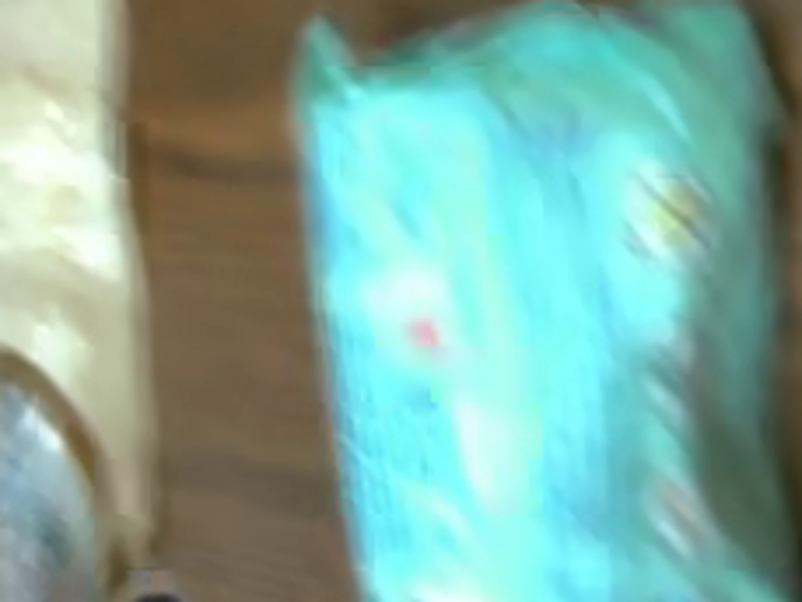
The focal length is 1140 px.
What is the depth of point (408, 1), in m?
0.19
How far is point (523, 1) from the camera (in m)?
0.18
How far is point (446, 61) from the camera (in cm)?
15.7
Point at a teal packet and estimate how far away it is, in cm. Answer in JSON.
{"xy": [530, 155], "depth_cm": 14.8}
